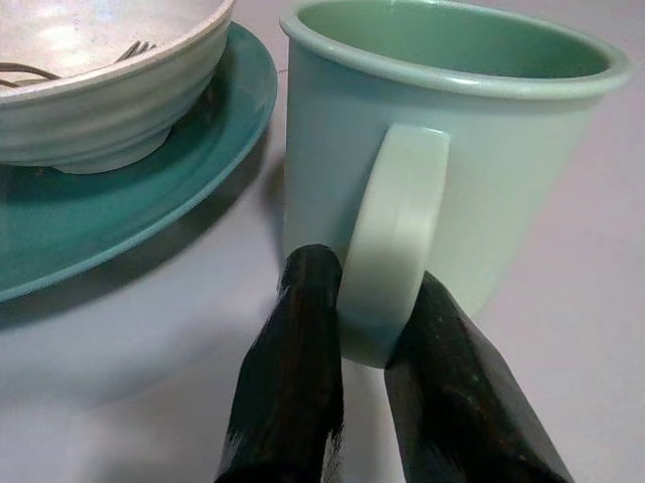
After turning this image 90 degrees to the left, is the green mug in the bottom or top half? top
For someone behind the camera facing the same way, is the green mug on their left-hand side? no
